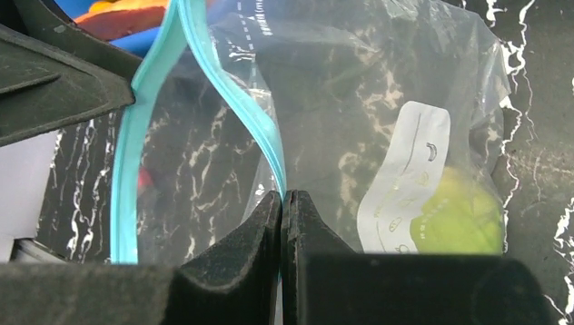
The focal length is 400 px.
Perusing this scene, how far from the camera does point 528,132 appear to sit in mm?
305

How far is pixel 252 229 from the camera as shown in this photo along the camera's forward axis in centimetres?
10.7

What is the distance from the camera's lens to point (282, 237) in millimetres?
123

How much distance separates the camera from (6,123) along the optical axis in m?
0.198

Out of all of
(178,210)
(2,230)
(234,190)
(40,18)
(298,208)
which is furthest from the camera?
(2,230)

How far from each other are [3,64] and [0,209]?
0.626 metres

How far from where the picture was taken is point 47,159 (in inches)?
28.19

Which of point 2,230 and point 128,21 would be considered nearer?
point 128,21

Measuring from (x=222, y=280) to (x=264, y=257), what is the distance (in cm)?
2.6

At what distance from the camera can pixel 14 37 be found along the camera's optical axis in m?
0.186

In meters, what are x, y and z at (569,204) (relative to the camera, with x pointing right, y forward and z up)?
(0.211, 0.283, -0.032)

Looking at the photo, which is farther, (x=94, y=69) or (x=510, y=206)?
(x=510, y=206)

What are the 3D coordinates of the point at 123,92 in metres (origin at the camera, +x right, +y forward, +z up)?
(-0.080, 0.198, 0.035)

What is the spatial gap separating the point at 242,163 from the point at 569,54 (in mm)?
335

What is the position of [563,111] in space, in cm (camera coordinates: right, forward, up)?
(21.5, 29.3, 4.0)

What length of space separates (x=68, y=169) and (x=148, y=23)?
352 millimetres

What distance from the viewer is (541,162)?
0.974 feet

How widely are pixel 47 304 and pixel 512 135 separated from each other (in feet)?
1.137

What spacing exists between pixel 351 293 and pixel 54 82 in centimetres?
20.8

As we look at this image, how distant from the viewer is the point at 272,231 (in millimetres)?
113

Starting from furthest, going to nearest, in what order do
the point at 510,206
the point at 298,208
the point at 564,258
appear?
the point at 510,206
the point at 564,258
the point at 298,208

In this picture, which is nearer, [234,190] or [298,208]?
[298,208]

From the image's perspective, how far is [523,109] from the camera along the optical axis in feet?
1.014
